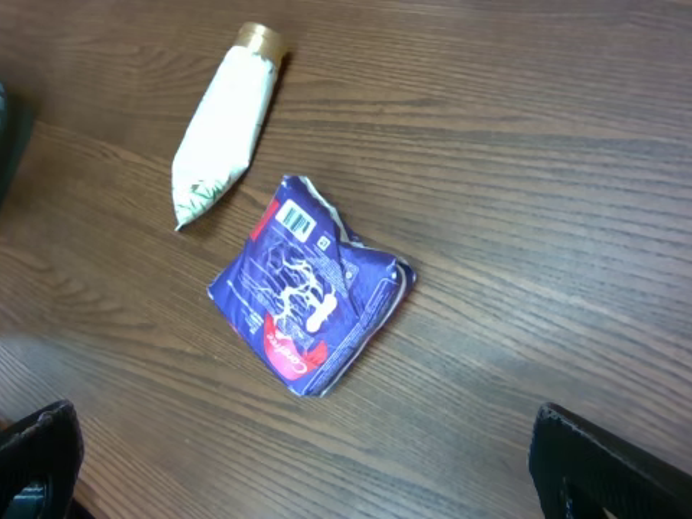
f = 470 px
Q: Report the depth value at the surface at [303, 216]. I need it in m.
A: 0.35
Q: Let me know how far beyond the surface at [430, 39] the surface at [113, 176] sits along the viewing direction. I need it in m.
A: 0.11
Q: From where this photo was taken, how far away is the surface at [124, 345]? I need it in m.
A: 0.47
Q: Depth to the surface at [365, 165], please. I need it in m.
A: 0.41
